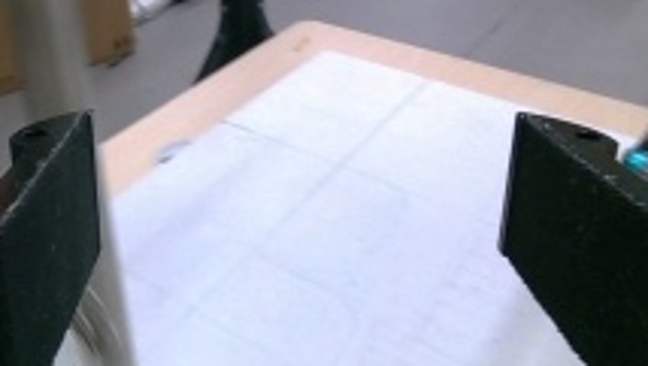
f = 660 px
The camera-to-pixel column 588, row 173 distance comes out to 86 millimeters.
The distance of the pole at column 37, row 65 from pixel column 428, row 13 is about 2467 millimeters.
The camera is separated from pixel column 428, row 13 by 2505 millimeters.
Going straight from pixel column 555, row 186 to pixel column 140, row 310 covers 388 millimeters.
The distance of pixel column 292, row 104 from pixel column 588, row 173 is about 590 millimeters.
